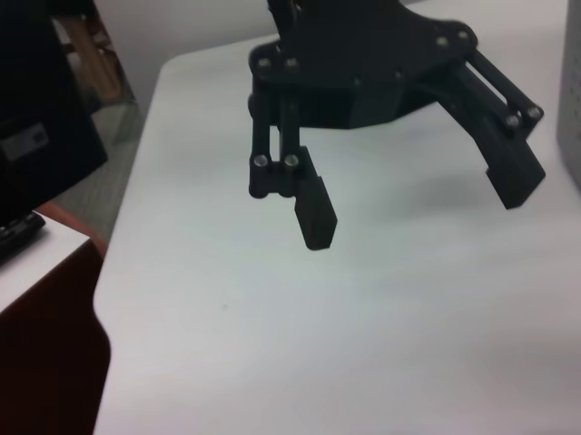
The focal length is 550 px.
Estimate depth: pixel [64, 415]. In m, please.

roughly 0.842 m

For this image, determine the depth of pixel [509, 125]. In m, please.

roughly 0.230 m

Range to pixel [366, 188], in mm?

roughly 402 mm

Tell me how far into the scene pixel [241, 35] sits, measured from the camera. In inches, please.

roughly 26.8 in

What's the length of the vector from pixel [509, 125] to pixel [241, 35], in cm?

roughly 51.3 cm

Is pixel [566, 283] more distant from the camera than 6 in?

yes

